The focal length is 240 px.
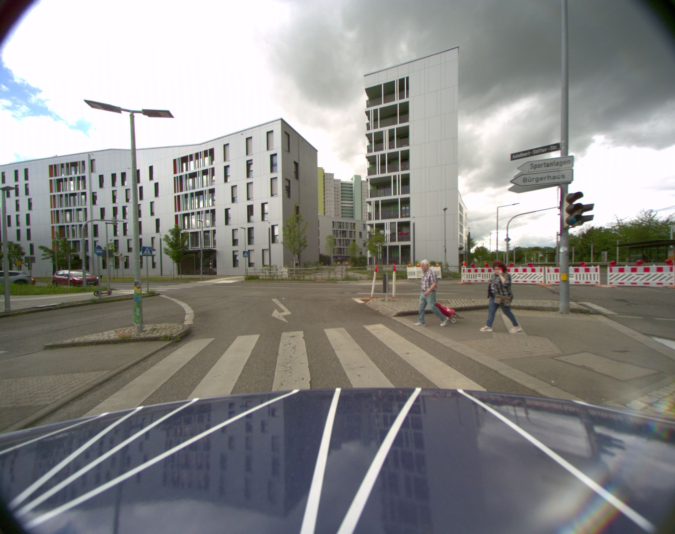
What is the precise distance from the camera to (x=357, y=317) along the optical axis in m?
7.79

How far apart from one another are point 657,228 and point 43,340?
7703 centimetres

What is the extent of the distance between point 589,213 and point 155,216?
47.5 meters

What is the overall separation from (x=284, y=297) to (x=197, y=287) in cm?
1104

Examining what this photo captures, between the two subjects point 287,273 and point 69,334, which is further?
point 287,273

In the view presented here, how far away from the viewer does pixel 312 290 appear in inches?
600

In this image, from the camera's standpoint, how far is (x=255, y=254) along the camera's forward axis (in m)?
30.0

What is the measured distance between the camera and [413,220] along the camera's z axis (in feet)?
91.2

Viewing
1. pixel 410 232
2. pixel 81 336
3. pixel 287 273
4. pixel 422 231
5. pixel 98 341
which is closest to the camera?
pixel 98 341

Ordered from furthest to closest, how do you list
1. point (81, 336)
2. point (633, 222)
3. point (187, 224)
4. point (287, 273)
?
point (633, 222) → point (187, 224) → point (287, 273) → point (81, 336)

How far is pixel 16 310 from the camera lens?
34.1ft

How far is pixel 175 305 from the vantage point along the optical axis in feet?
37.1

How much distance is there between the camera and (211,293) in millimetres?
15348

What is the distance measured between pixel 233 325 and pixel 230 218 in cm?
2795

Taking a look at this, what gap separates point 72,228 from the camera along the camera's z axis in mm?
42701

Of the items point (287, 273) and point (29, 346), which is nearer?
point (29, 346)

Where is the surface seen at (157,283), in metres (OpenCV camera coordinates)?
(-19.53, 1.42, 25.47)

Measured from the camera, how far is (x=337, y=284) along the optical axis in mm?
18528

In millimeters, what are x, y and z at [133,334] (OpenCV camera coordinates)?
(-5141, 1621, 5944)

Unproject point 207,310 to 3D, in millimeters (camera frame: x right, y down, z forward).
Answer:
(-5281, 1644, 9570)

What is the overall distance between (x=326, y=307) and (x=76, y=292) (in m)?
19.2

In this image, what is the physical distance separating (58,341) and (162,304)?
19.4 ft
